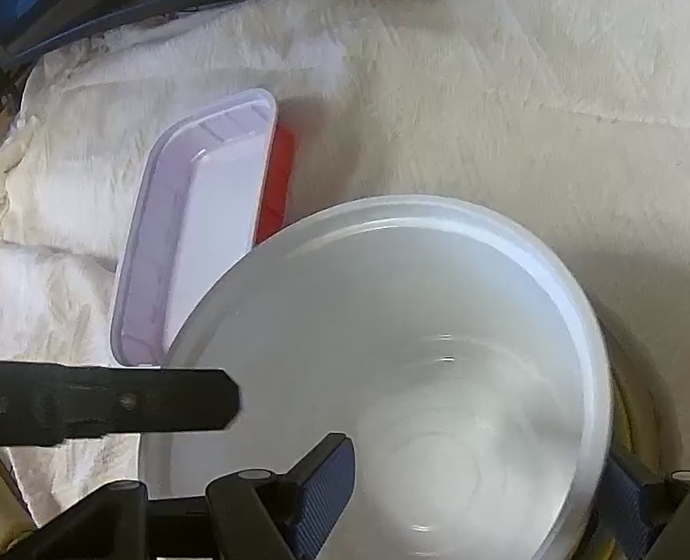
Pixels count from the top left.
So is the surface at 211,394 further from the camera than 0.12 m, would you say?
Yes

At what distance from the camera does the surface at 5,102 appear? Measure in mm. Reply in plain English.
The range from the camera to the surface at 5,102 is 885 mm.

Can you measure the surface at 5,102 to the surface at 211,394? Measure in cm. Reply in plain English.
The Euclidean distance from the surface at 5,102 to the surface at 211,394 measures 97.0 cm.

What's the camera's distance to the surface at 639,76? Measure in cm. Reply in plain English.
The camera sees the surface at 639,76 at a depth of 31.3 cm.

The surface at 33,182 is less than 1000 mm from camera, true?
Yes

